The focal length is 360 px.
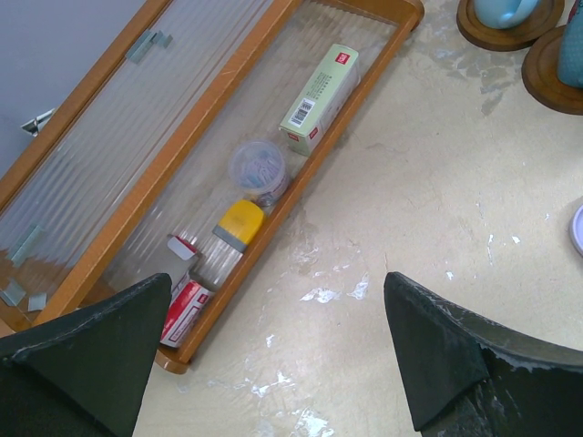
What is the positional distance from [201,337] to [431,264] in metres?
0.24

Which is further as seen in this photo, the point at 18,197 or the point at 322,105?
the point at 322,105

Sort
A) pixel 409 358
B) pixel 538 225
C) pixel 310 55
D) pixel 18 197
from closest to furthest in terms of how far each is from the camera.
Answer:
pixel 409 358 < pixel 18 197 < pixel 538 225 < pixel 310 55

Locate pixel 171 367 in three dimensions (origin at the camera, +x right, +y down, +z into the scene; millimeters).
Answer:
(-122, 143, 346)

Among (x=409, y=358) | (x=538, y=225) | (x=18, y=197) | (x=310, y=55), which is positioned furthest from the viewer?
(x=310, y=55)

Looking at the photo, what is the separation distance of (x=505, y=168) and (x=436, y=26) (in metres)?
0.20

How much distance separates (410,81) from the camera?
0.42m

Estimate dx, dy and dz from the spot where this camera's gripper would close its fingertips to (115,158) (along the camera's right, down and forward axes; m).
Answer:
(-0.142, -0.077, 0.145)

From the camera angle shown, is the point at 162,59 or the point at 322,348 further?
the point at 322,348

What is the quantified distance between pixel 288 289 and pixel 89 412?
11.63 inches

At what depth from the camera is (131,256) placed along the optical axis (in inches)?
17.17

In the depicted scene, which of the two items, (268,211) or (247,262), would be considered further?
(268,211)

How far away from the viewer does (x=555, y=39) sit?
0.38 m

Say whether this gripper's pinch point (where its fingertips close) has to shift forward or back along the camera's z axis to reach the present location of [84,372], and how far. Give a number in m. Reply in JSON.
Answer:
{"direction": "back", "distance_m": 0.062}

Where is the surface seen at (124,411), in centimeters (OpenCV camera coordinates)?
(-5.2, 5.8, 10.6)

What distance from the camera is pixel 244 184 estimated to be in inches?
14.98

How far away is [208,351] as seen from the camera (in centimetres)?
37.9

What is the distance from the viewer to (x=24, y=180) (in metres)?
0.30

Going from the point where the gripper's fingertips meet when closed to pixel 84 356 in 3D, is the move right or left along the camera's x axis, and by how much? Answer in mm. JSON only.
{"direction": "left", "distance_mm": 44}

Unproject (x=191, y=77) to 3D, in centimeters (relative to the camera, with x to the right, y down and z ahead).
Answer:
(-8.8, -12.1, 29.7)

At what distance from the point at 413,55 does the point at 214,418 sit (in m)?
0.47

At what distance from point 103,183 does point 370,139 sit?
0.916ft

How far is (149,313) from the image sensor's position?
4.93 inches

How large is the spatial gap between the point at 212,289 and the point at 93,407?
0.31m

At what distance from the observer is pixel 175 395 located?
0.37 metres

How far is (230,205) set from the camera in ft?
1.40

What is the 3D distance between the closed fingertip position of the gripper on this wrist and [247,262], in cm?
22.9
